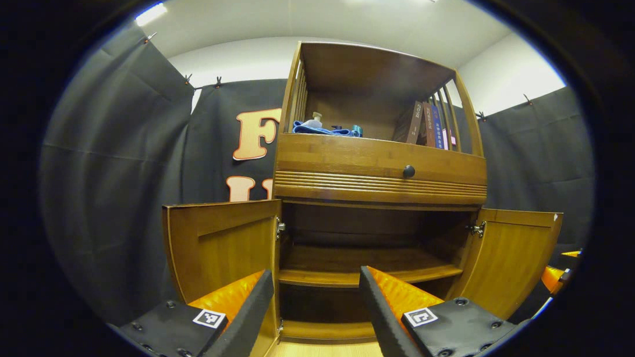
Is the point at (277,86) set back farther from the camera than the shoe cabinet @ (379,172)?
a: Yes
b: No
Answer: a
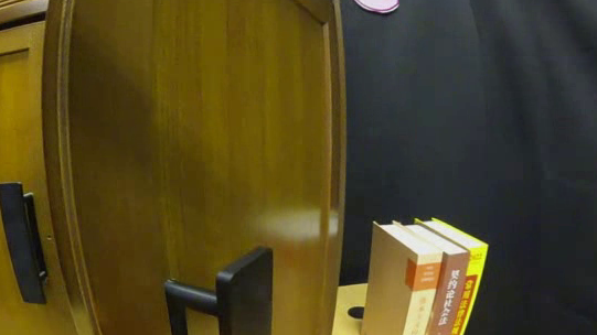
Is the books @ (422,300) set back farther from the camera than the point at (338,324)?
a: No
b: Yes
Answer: a
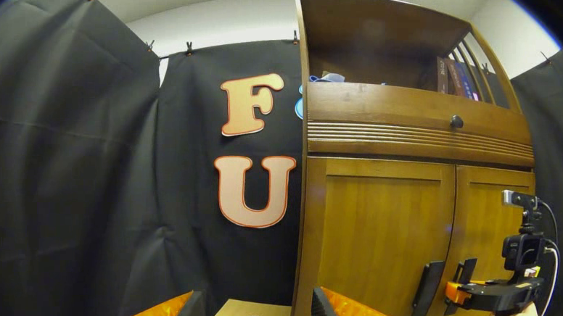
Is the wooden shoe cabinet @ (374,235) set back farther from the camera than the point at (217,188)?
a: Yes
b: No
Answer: b
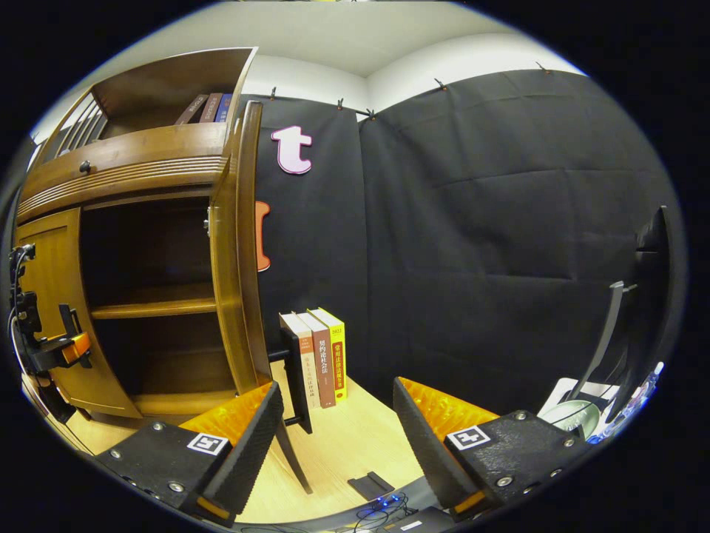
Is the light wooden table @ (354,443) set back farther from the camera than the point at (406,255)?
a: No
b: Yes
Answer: a
